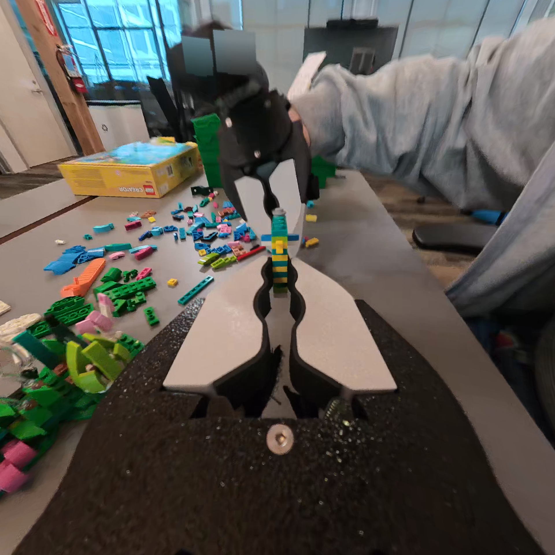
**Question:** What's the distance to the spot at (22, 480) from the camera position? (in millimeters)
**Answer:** roughly 124 millimeters

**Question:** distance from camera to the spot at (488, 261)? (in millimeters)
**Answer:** roughly 232 millimeters

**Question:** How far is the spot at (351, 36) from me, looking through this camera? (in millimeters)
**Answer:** roughly 4268 millimeters

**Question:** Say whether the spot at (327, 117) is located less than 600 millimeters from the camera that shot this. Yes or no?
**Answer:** yes

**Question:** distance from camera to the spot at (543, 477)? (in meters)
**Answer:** roughly 0.130 meters

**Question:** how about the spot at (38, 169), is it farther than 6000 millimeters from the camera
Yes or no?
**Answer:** no

